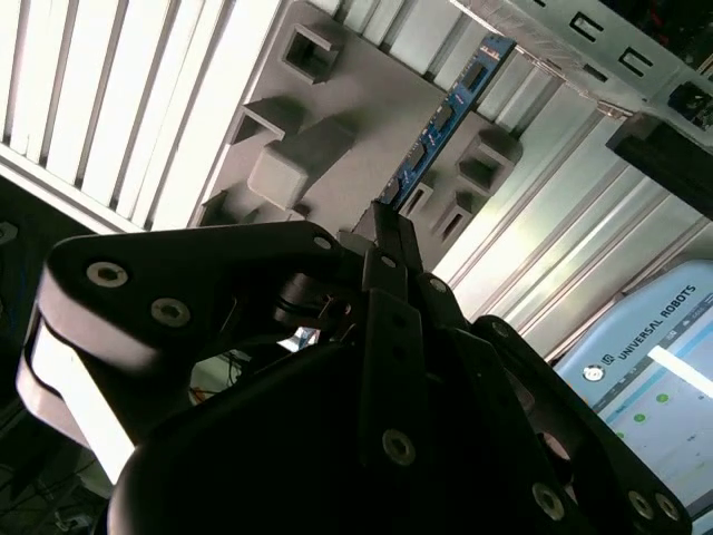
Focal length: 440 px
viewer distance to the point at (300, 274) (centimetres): 10.5
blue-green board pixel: (445, 122)
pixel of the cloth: Not in frame.
